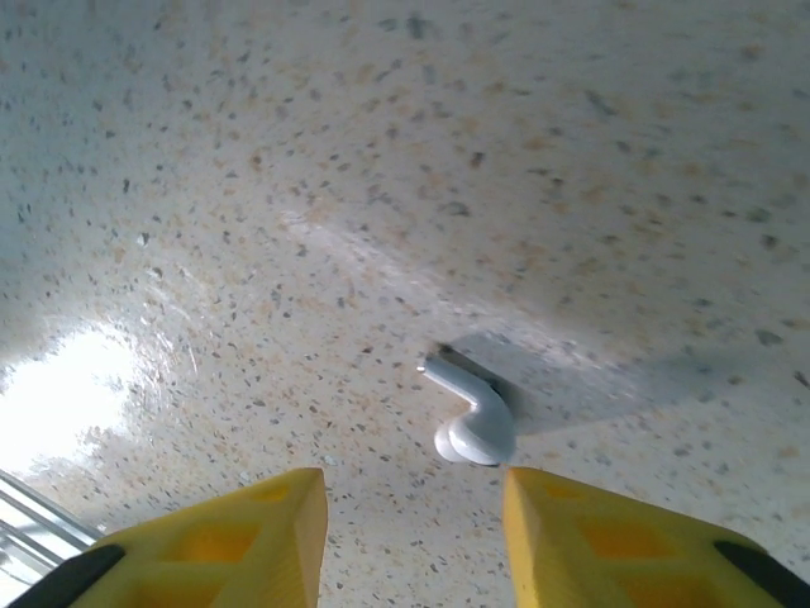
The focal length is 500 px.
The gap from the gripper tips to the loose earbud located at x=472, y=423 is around 0.037 m.
